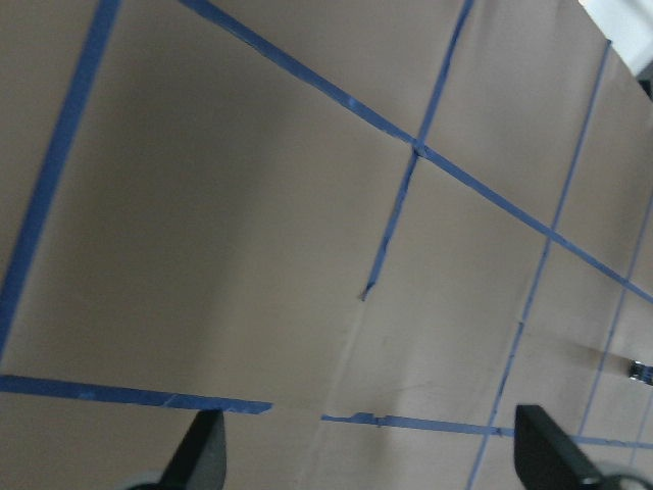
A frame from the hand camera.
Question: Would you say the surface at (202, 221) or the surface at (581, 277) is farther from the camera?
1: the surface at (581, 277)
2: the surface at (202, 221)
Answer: 1

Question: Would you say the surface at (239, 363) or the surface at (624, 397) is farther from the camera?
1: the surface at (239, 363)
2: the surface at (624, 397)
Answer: 2

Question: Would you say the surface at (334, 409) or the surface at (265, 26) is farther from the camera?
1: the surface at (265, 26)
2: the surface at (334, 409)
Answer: 2

